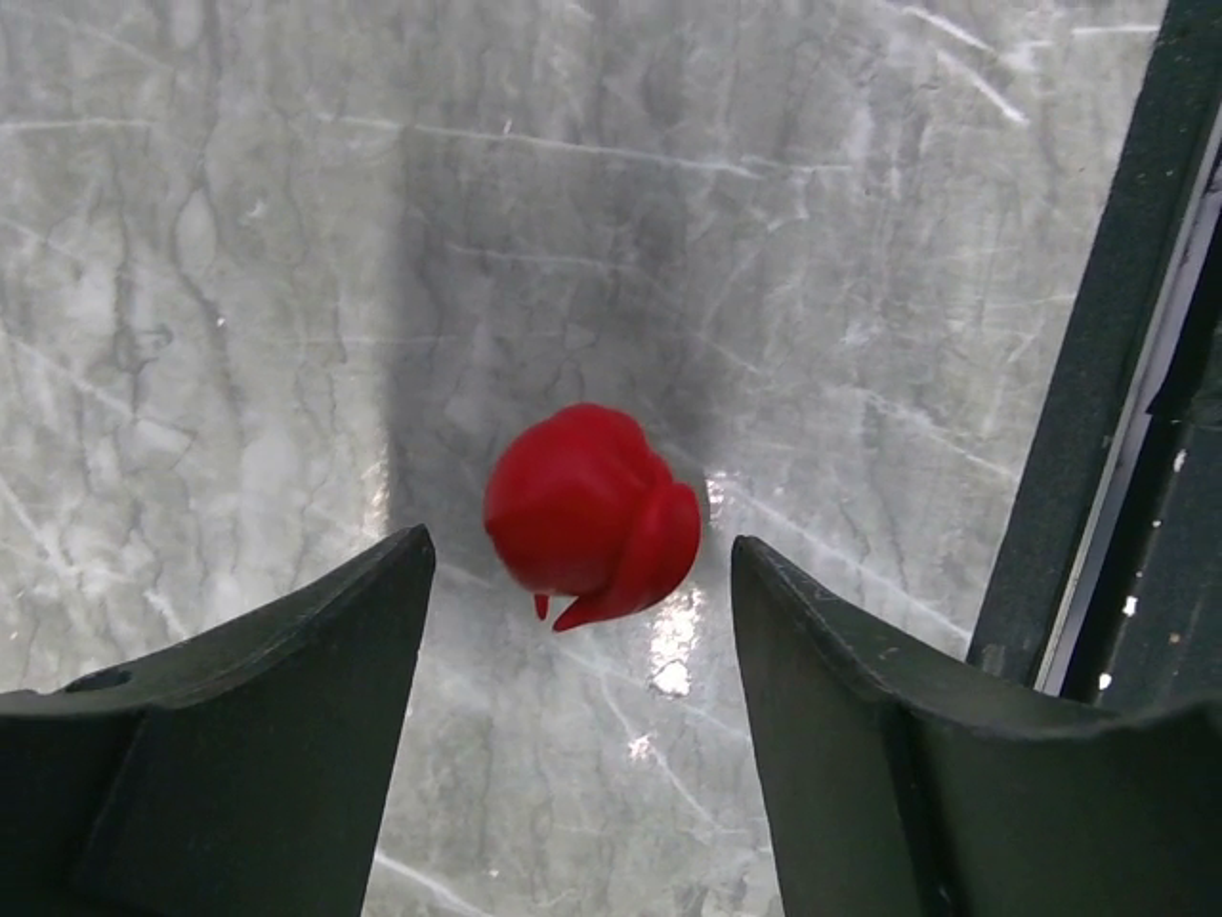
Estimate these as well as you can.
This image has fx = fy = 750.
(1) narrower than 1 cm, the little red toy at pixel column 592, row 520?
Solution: no
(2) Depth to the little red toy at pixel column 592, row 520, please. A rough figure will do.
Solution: Close to 12 cm.
